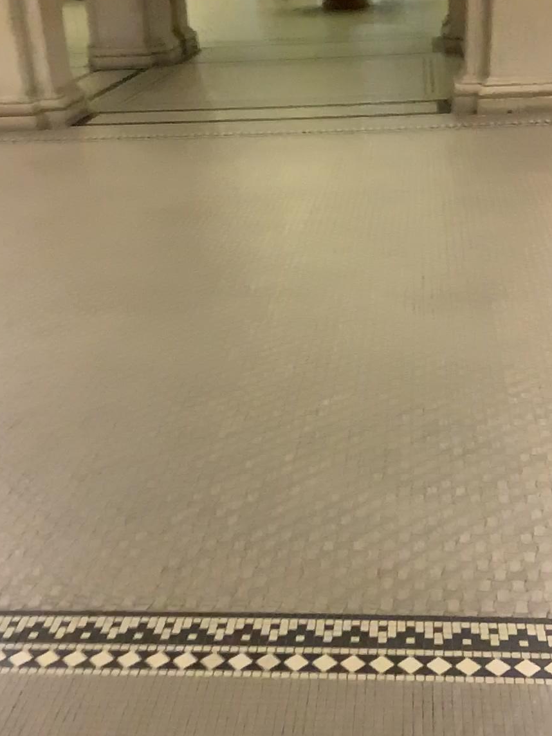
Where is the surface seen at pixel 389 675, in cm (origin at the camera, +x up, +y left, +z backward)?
(-66, -24, -220)

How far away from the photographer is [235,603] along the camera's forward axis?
2473 mm

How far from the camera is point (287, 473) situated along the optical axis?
3.05 meters

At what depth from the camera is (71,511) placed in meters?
2.93

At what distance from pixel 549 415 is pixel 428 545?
0.85 metres

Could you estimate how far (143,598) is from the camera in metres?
2.52

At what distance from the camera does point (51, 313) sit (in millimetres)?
4443

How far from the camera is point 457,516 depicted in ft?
9.06

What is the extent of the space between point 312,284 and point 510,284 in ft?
2.82

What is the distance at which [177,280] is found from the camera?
4.72 metres

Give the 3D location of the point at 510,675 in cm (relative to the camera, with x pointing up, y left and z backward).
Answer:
(-65, -50, -217)

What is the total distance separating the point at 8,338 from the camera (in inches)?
166

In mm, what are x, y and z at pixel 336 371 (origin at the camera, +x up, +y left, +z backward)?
(-13, -218, -3696)

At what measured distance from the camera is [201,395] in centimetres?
359
